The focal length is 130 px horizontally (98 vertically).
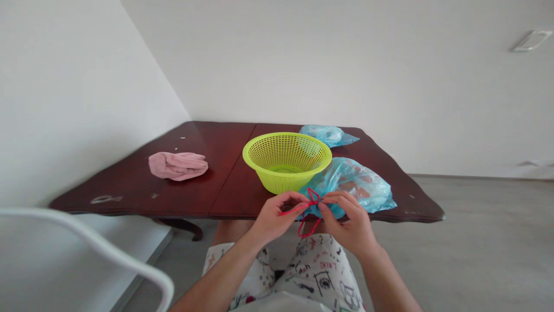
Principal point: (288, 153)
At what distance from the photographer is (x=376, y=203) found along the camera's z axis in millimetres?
380

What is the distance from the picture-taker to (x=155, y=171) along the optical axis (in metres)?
0.498

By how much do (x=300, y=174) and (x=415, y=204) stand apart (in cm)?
51.2

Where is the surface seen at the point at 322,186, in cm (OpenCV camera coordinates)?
(8.9, 11.5, 35.5)

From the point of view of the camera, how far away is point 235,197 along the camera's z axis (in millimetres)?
483

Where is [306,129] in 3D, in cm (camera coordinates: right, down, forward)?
(9.4, -17.0, 70.5)

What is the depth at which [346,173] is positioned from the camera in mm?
413

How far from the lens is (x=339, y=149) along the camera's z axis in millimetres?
856

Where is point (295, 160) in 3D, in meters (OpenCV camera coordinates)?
(0.021, 0.024, 0.391)

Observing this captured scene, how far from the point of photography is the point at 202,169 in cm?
54.4

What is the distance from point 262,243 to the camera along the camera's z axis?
0.851 ft

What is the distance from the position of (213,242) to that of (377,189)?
2.171 feet

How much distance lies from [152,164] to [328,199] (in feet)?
2.088

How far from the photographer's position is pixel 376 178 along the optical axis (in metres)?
0.406

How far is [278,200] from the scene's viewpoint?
0.295 metres

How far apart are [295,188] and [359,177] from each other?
19.7cm

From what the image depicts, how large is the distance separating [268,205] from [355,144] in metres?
0.766

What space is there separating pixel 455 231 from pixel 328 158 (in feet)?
5.629
